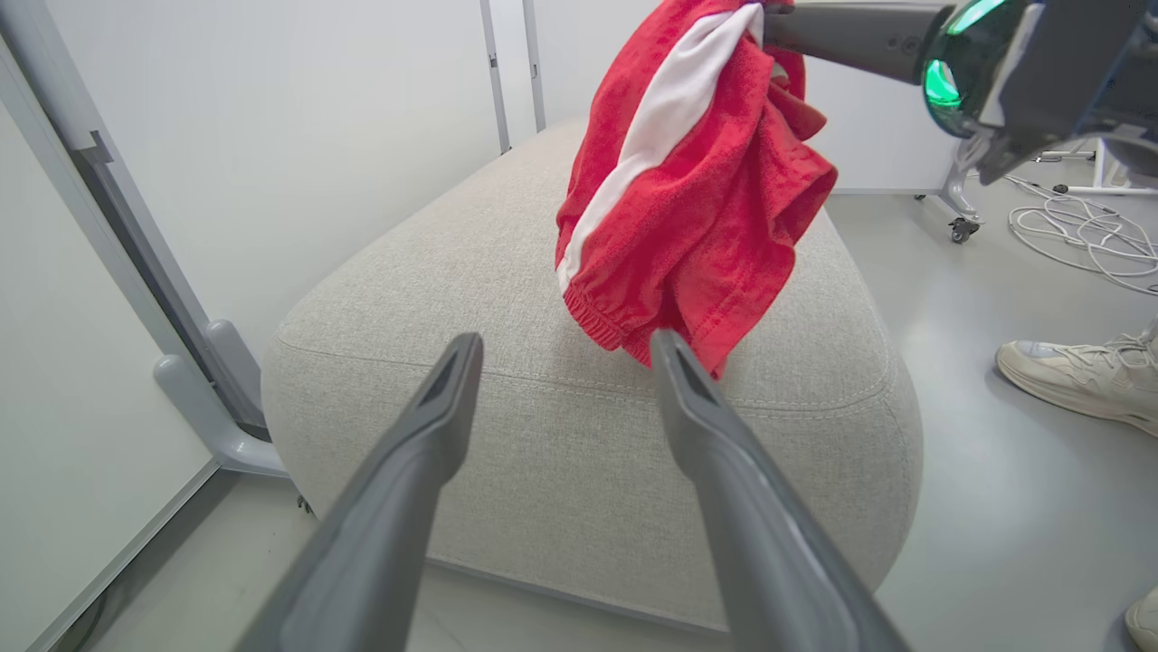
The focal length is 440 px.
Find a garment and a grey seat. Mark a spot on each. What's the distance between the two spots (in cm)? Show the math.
Garment: pixel (701, 184), depth ≈ 17.4 cm
Grey seat: pixel (568, 512), depth ≈ 32.0 cm
Gap in the image plane ≈ 20.4 cm
Depth gap = 32.0 - 17.4 = 14.6 cm
Total distance = sqrt(gap in the image plane^2 + depth gap^2) = sqrt(20.4^2 + 14.6^2) = 25.1 cm
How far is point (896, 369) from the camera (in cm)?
29.0
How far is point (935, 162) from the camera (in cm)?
118.1
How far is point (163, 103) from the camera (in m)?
0.511
